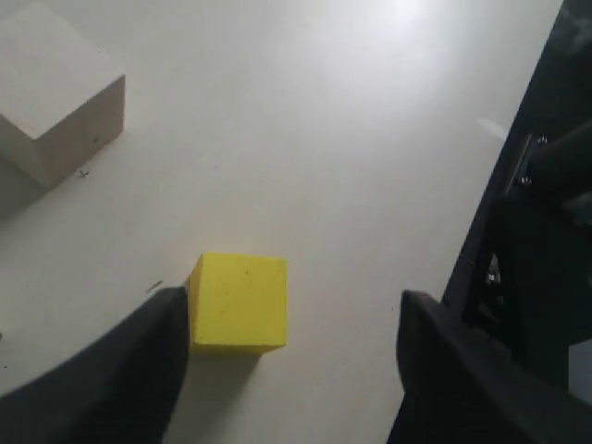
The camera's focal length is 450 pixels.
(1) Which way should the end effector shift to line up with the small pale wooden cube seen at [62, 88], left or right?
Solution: left
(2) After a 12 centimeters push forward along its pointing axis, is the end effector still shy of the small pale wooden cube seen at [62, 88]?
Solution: yep
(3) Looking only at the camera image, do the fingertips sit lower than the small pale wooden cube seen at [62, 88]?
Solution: yep
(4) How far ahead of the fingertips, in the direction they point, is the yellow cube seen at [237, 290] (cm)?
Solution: 16.0
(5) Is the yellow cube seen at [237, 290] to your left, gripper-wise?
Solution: yep
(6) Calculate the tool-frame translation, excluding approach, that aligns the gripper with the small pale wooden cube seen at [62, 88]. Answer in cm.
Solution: 15.4 to the left, then 3.5 up
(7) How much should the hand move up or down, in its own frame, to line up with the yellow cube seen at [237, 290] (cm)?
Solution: 8.9 down
